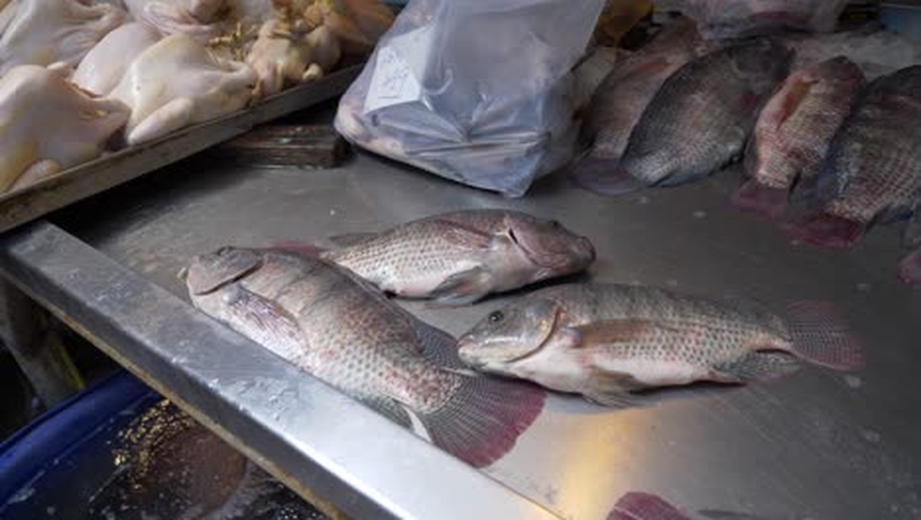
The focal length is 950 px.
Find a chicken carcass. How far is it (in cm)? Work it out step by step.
Position in the image: (180, 87)
Opposite edges: (113, 97), (252, 71)
Span in pixels = √((252 − 113)² + (97 − 71)²) = 141 px
Actual span ≈ 17.0 cm
Depth = focal length × actual span / span in pixels = 950 × 17.0 / 141 = 114.5 cm
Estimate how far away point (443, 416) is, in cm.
72.2
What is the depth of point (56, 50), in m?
1.28
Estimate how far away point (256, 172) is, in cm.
118.3
